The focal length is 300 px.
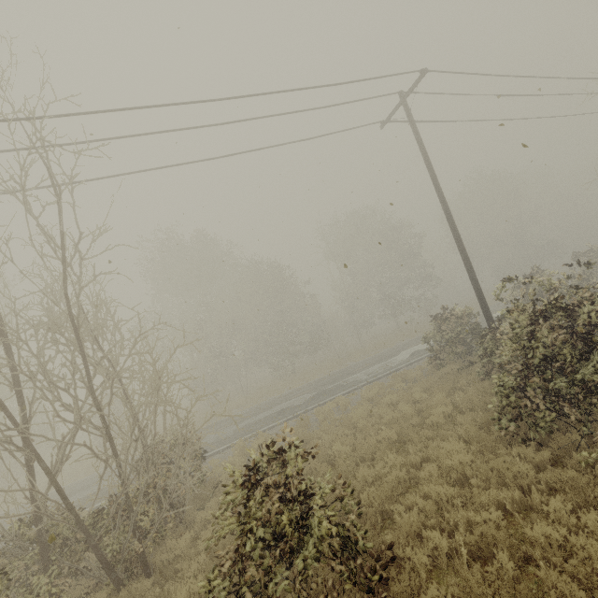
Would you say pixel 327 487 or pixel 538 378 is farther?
pixel 538 378

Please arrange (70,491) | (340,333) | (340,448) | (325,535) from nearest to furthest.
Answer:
(325,535) → (340,448) → (70,491) → (340,333)

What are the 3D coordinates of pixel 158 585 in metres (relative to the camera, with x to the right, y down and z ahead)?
(-3.30, 6.72, 7.02)

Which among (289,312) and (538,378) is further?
(289,312)

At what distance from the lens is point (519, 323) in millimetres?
7293

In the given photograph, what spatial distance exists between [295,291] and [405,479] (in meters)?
27.2

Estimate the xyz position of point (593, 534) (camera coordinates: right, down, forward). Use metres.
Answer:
(4.42, 3.54, 4.48)

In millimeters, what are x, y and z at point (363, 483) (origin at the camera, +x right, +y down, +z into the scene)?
(1657, 4778, 7742)

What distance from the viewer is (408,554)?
492 cm

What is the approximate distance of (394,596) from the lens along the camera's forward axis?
4.27 metres

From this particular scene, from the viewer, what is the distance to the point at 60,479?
20875mm

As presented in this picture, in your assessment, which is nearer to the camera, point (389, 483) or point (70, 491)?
point (389, 483)

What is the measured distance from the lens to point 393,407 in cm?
1231

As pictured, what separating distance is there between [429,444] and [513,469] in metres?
2.42

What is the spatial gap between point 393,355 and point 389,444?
13.6 metres

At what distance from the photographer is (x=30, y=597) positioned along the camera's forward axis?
602cm

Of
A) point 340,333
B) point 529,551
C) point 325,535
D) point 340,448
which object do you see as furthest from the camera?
point 340,333

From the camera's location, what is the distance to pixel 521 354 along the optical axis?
22.2ft

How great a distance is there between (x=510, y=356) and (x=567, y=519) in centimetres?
337

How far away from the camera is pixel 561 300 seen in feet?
21.5

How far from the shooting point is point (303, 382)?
82.0ft
